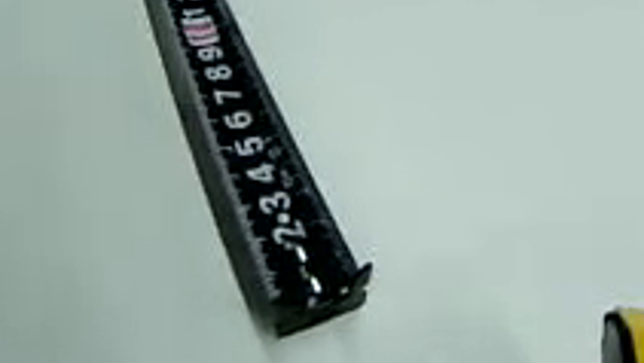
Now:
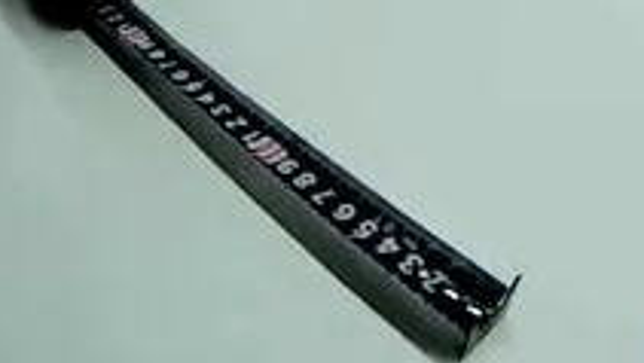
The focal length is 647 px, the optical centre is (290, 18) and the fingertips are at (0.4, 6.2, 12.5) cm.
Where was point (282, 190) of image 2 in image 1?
[187, 77]
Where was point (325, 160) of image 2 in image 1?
[249, 57]
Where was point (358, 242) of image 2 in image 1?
[231, 158]
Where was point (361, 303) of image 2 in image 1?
[217, 232]
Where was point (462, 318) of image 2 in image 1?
[293, 288]
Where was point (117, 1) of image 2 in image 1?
out of view
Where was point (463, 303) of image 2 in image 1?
[307, 270]
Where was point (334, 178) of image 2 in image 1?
[249, 80]
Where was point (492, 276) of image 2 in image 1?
[350, 250]
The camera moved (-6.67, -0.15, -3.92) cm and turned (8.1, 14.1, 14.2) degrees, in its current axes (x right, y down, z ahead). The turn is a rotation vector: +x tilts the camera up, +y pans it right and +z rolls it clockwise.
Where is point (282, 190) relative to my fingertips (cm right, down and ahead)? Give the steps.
In image 1: (187, 77)
Lens distortion: small
With the camera's turn undone = (187, 77) rotated by (-8.1, -14.1, -14.2) degrees = (42, 225)
Parallax in x = 42 - 282 = -240 px
Pixels from centre = 42 - 290 = -248 px
Depth = (focal length × move right - pixels from centre × move ahead) / parallax = (647 × (-6.67) - (-248) × (-3.92)) / (-240) = (-4315.49 - 972.16) / (-240) = -5287.65 / (-240) = 22.0 cm
Right of the camera ≈ -0.3 cm
Down from the camera ≈ 6.0 cm
From the fingertips = (right, down, depth) - fingertips = (-0.3, 6.0, 22.0) - (0.4, 6.2, 12.5) = (-0.7, -0.2, 9.5) cm
If I closed now, would that point be between the fingertips? no
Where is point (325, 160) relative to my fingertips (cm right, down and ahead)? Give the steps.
In image 1: (249, 57)
Lens distortion: small
With the camera's turn undone = (249, 57) rotated by (-8.1, -14.1, -14.2) degrees = (106, 184)
Parallax in x = 106 - 325 = -219 px
Pixels from centre = 106 - 290 = -184 px
Depth = (focal length × move right - pixels from centre × move ahead) / parallax = (647 × (-6.67) - (-184) × (-3.92)) / (-219) = (-4315.49 - 721.28) / (-219) = -5036.77 / (-219) = 23.0 cm
Right of the camera = (x - centre x) × depth / focal length = (325 - 290) × 23.0 / 647 = 1.2 cm
Down from the camera = (y - centre y) × depth / focal length = (160 - 18) × 23.0 / 647 = 5.0 cm
From the fingertips = (right, down, depth) - fingertips = (1.2, 5.0, 23.0) - (0.4, 6.2, 12.5) = (0.8, -1.2, 10.5) cm
If I closed now, would that point be between the fingertips? no
